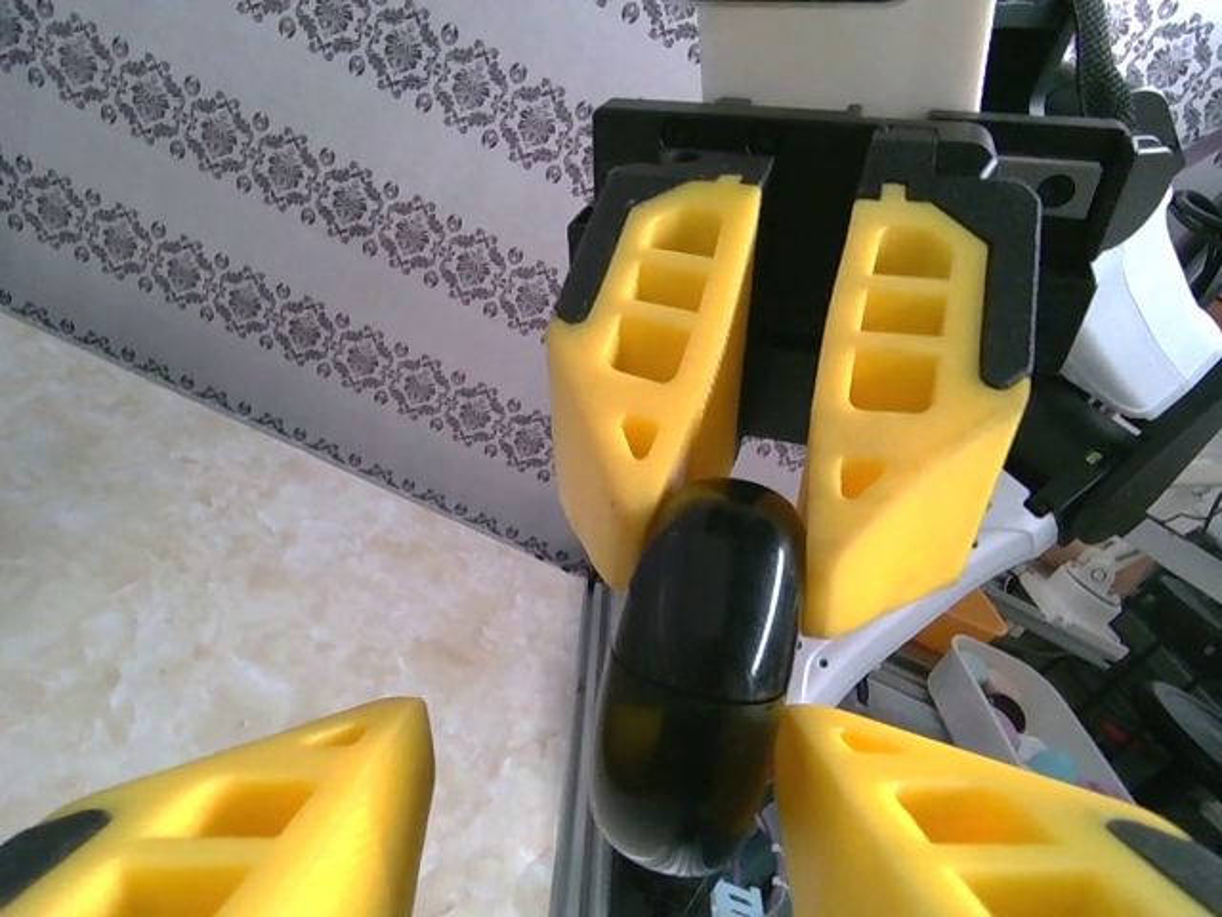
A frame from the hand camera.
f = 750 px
Tell me how wide the glossy black case is. Use cm. Tell me briefly.

1.9 cm or so.

I'm curious how long the glossy black case is. Use cm. Tell me briefly.

Around 4.6 cm, longest side.

